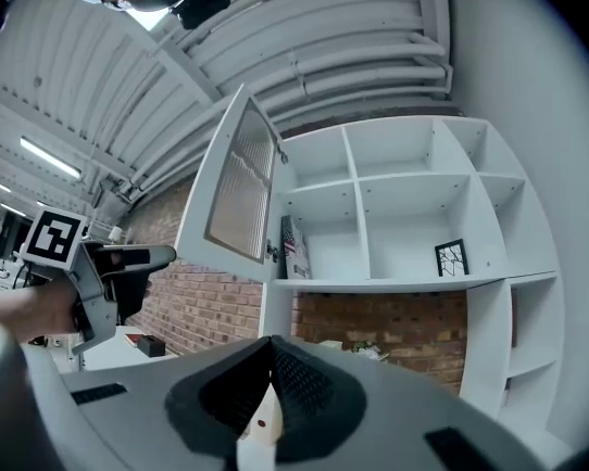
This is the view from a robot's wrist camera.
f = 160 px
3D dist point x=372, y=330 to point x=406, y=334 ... 140 mm
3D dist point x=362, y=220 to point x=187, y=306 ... 1132 mm
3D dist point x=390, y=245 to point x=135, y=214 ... 3415 mm
